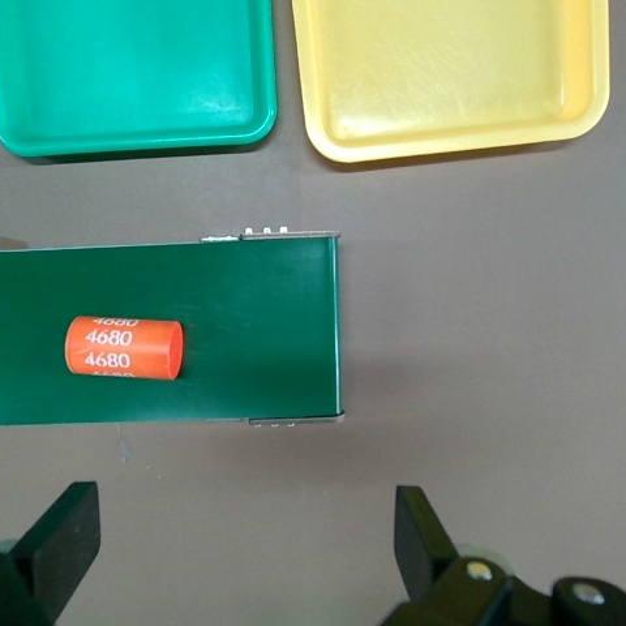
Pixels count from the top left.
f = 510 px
A person stands in front of the camera, facing it. Which of their hands, left or right, is farther from the orange cylinder at (103,346)? -> Left.
Suppose you stand behind the camera facing the same way. Which shoulder, left or right, is the orange cylinder at (103,346) farther from? -> Right.
